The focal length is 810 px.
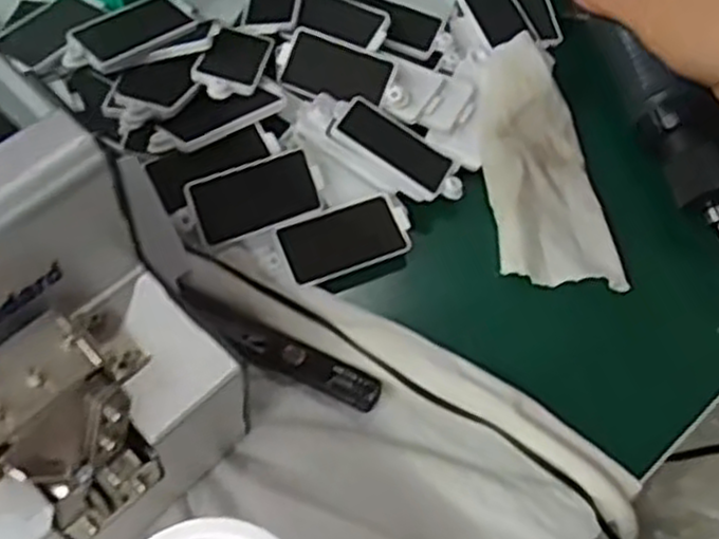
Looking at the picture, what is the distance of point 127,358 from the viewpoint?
270 mm

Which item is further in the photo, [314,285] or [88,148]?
[314,285]

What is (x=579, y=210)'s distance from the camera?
40.8cm

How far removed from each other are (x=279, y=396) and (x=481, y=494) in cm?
9.4

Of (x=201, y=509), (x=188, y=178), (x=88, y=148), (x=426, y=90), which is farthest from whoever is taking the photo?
(x=426, y=90)

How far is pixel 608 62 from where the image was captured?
0.445 metres

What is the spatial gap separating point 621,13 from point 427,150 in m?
0.125

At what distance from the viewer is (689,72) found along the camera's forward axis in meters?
0.399

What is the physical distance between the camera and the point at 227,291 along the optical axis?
366mm

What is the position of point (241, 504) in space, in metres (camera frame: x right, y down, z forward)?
(-0.048, 0.096, 0.331)

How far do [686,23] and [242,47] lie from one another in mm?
223

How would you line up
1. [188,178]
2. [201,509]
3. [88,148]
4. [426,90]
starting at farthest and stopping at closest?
[426,90]
[188,178]
[201,509]
[88,148]

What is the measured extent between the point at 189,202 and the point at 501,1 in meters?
0.223

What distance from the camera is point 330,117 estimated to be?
1.301ft

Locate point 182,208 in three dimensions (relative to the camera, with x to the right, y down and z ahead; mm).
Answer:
(-81, -28, 368)

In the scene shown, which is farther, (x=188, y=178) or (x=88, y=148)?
(x=188, y=178)

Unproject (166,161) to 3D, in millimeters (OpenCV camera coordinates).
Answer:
(-90, -51, 378)

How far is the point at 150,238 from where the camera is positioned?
14.27 inches

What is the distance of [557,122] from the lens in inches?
17.02

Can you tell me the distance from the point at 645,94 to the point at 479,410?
19.7 centimetres

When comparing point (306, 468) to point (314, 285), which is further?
point (314, 285)

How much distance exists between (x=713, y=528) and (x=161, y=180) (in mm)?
721

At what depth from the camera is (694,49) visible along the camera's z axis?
1.294 feet
